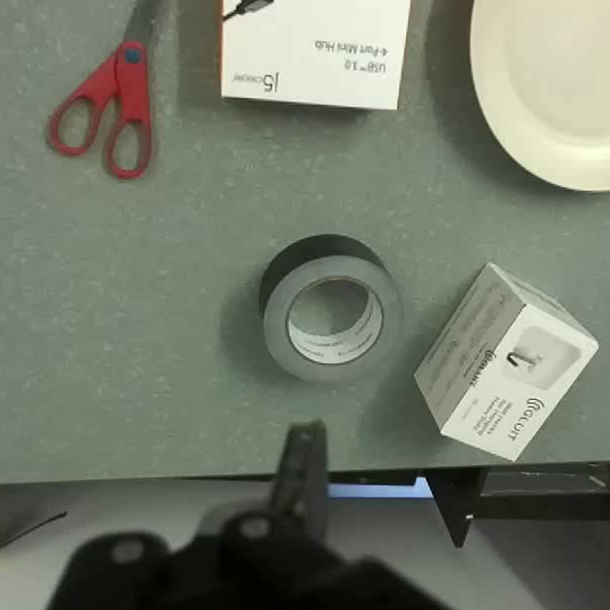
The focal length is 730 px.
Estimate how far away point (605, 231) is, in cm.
66.3
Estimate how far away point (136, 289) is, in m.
0.604
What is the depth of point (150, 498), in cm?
99.9
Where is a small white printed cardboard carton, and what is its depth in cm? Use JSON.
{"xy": [508, 367], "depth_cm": 59.2}
